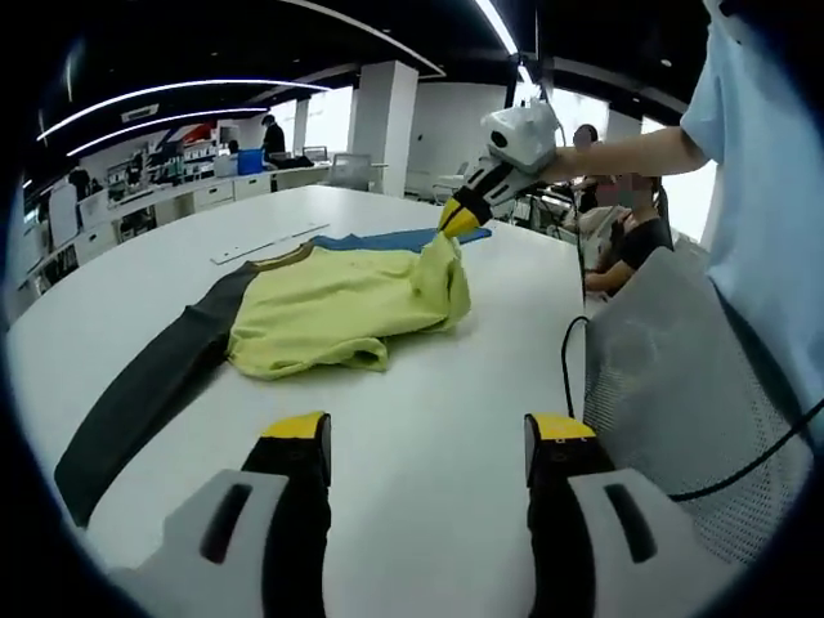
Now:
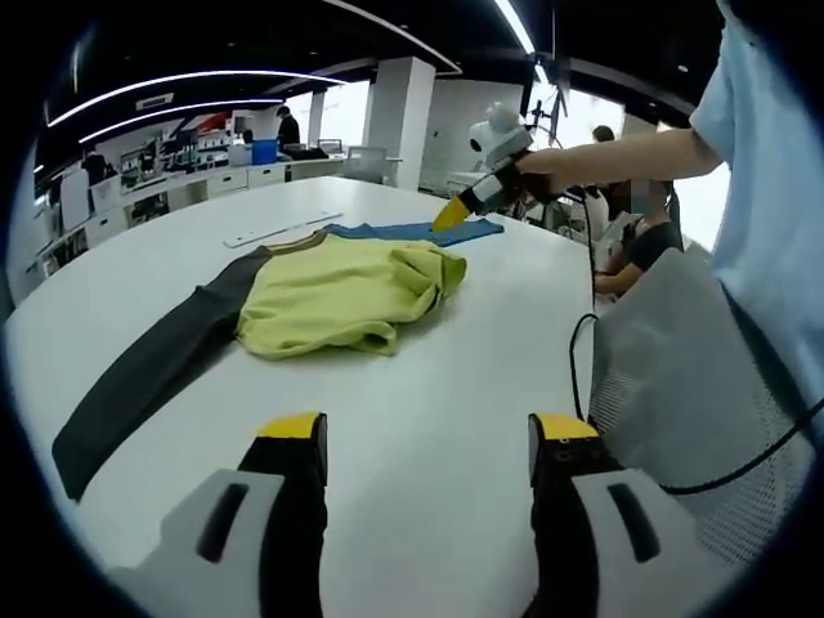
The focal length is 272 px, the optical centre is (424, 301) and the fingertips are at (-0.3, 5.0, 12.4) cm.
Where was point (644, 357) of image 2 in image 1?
[639, 351]
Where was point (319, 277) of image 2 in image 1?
[308, 293]
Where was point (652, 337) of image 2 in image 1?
[646, 333]
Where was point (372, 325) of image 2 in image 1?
[362, 342]
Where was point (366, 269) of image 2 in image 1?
[354, 283]
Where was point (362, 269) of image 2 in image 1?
[350, 283]
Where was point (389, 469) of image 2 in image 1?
[389, 484]
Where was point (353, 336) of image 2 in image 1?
[343, 354]
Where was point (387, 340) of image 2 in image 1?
[377, 357]
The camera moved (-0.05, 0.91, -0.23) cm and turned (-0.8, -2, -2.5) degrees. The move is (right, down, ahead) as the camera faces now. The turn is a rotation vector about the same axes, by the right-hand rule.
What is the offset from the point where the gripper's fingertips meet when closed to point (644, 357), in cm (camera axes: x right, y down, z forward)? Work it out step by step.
Same point in image 1: (639, 351)
Lens distortion: too large to triangulate
Depth ≈ 21.2 cm
Right of the camera ≈ 23.2 cm
Down from the camera ≈ 5.9 cm
From the fingertips = (right, down, depth) - fingertips = (23.2, 5.9, 21.2) - (-0.3, 5.0, 12.4) = (23.5, 0.9, 8.8) cm
Would closing now pinch that exact spot? no
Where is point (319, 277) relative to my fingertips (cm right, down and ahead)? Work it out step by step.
Same point in image 1: (308, 293)
Lens distortion: small
Corrected for the turn = (308, 293) rotated by (0.8, 2, 2.5) degrees = (320, 285)
Disparity in y = 285 - 277 = 8 px, too small to triangulate
Depth ≈ 32.3 cm
Right of the camera ≈ -13.1 cm
Down from the camera ≈ -3.0 cm
From the fingertips = (right, down, depth) - fingertips = (-13.1, -3.0, 32.3) - (-0.3, 5.0, 12.4) = (-12.8, -8.0, 19.9) cm
Would closing now pinch that exact spot? no
